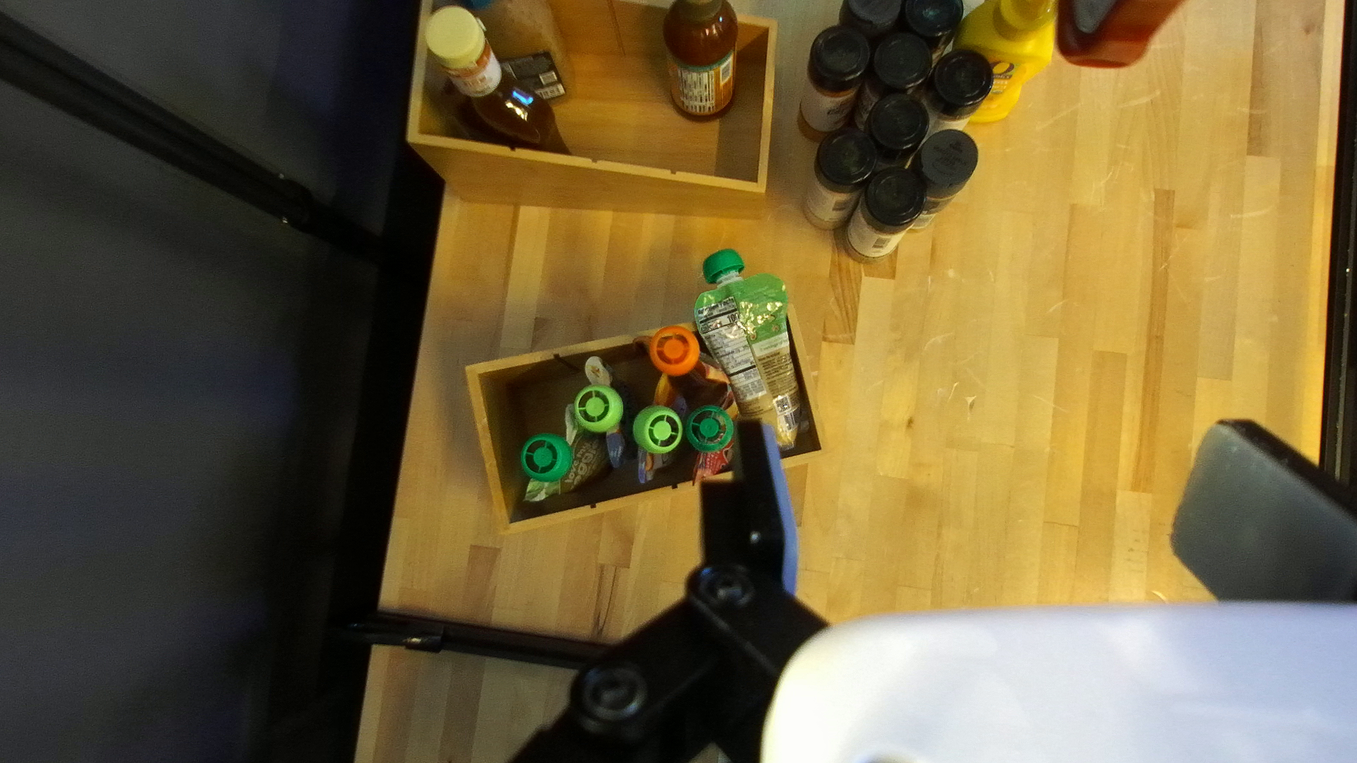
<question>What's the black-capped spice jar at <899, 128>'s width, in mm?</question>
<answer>44 mm.</answer>
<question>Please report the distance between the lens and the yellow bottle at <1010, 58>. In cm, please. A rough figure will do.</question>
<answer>55 cm.</answer>
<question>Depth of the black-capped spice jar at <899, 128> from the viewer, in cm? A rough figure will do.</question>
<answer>55 cm.</answer>
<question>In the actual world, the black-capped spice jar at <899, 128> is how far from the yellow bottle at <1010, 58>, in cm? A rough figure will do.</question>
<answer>10 cm.</answer>
